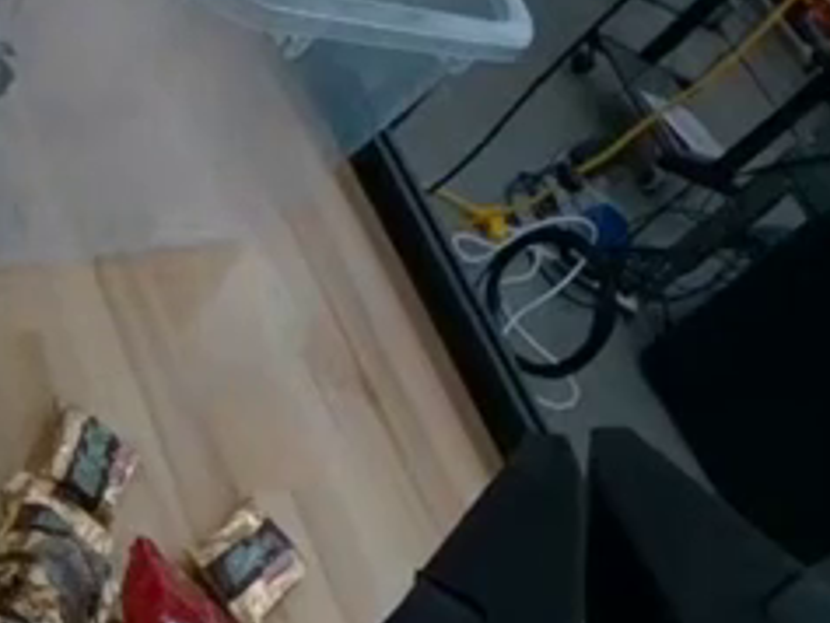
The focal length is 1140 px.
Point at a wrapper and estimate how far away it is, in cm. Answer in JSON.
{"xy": [246, 558], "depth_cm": 36.4}
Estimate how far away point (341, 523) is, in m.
0.419
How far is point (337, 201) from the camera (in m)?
0.551
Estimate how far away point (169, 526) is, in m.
0.364
